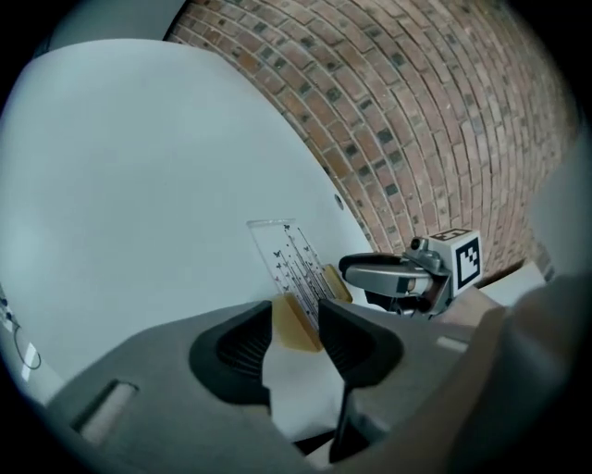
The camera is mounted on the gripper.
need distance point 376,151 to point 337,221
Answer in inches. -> 11.1 in
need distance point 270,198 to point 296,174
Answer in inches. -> 5.0 in
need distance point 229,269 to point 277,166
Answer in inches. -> 8.1 in
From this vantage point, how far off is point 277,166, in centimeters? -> 24.6 cm
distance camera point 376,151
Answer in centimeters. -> 38.1 cm
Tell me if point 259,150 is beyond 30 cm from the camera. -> No
